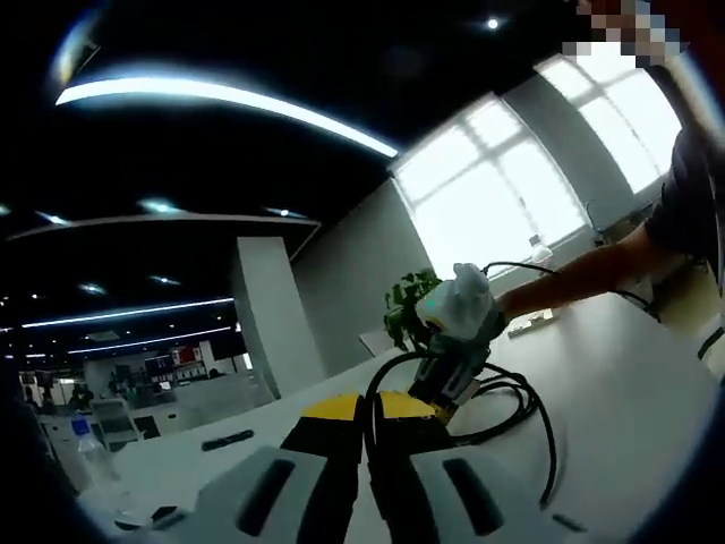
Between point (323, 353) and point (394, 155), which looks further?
point (323, 353)

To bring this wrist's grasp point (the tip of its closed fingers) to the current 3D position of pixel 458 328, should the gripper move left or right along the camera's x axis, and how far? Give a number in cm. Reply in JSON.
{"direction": "right", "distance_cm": 8.9}

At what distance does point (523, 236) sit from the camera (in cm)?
195.7

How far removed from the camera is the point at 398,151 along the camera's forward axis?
242.7 cm

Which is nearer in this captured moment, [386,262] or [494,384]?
[494,384]

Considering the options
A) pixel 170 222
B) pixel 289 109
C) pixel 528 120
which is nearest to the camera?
pixel 289 109

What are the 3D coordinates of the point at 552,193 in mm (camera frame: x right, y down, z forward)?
(1745, -800, 1707)

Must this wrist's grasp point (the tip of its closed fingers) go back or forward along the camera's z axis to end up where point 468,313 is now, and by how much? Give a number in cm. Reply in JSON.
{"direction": "forward", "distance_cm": 9.5}

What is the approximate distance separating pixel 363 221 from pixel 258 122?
1.900 meters

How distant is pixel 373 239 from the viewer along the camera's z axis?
3101 mm

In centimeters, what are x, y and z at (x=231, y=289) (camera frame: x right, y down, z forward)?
(-201.7, 19.1, 304.5)

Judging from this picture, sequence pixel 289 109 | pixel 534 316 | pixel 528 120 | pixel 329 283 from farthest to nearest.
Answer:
pixel 329 283, pixel 528 120, pixel 289 109, pixel 534 316

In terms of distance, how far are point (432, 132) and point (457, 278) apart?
2.856 metres

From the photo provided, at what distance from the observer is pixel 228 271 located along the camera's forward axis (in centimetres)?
311.8

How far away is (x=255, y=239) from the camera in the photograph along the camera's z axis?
9.812 feet

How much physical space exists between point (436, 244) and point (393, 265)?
610mm

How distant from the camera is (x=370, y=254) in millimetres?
3134

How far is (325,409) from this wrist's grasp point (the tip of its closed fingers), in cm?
4.2

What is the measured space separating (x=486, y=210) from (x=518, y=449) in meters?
2.429

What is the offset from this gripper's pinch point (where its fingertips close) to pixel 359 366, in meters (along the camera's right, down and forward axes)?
(-0.054, 0.407, 1.029)

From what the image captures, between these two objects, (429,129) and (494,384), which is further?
(429,129)

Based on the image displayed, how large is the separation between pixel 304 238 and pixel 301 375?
2.235 metres

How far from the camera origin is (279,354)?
2546 millimetres

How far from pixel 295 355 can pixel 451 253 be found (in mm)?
2156

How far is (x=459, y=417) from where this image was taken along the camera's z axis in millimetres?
272

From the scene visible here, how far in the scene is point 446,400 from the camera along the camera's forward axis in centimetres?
22.0

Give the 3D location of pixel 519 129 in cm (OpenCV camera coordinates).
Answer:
(155.0, -152.9, 178.5)
